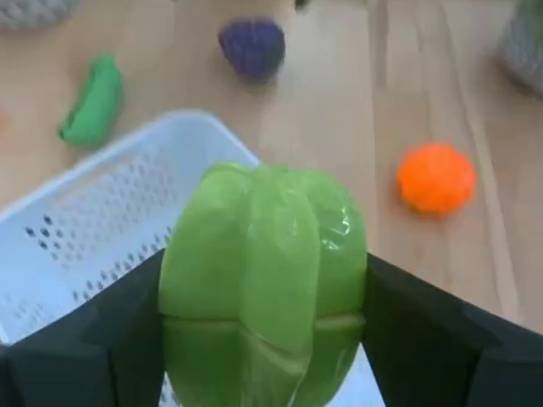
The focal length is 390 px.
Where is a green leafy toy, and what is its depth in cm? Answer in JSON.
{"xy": [266, 258], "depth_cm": 8.0}
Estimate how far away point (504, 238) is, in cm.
28.9
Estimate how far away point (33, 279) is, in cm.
23.2
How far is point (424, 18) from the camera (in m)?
0.393
